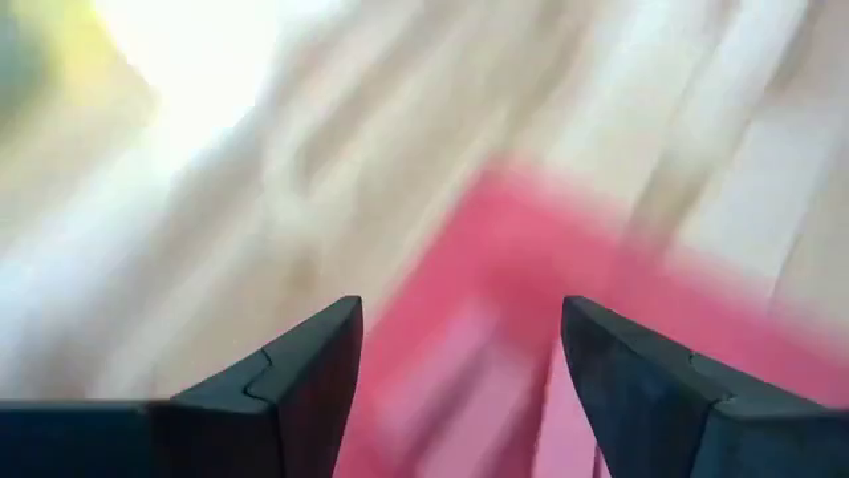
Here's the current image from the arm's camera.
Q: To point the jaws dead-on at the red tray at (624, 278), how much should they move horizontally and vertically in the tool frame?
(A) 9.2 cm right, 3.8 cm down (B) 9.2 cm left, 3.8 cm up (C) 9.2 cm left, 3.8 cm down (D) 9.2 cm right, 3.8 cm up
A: A
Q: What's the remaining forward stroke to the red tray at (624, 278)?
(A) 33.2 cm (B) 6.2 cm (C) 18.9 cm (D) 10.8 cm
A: D
